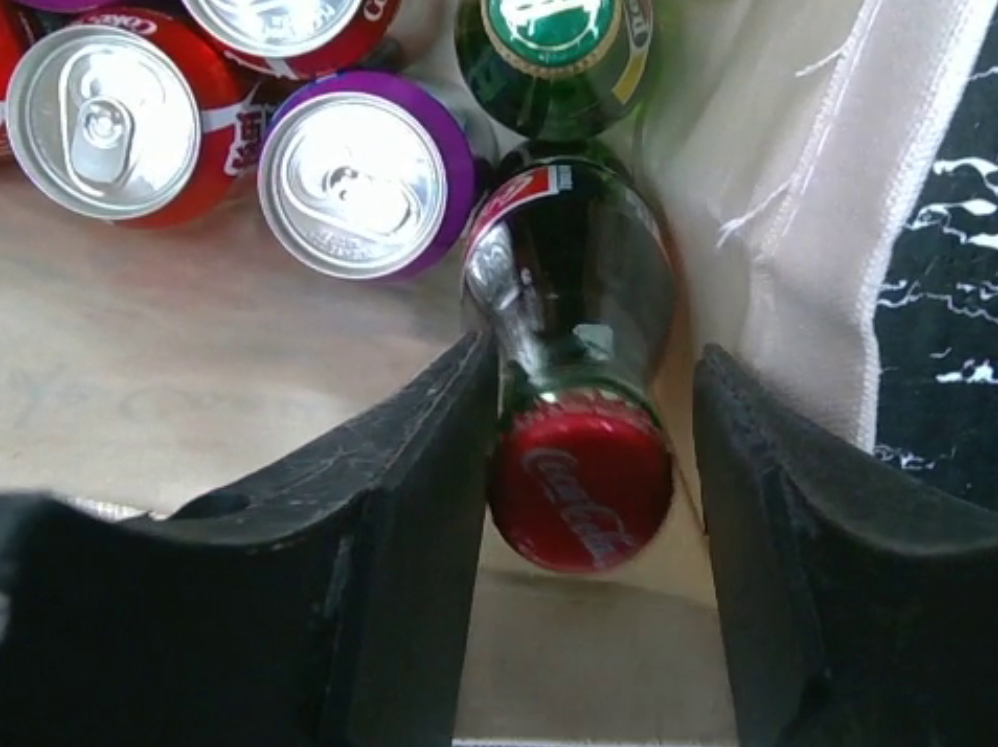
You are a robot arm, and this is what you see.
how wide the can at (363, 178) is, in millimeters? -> To fit around the can at (363, 178), the fingers should spread 63 millimeters.
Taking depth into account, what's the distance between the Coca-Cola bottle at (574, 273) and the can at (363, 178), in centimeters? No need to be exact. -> Between the Coca-Cola bottle at (574, 273) and the can at (363, 178), the distance is 10 centimeters.
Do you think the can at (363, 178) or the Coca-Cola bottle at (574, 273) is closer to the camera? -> In the comparison between the can at (363, 178) and the Coca-Cola bottle at (574, 273), the closer to the camera is the Coca-Cola bottle.
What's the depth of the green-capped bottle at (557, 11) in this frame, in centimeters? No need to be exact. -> The green-capped bottle at (557, 11) sits 16 centimeters from the camera.
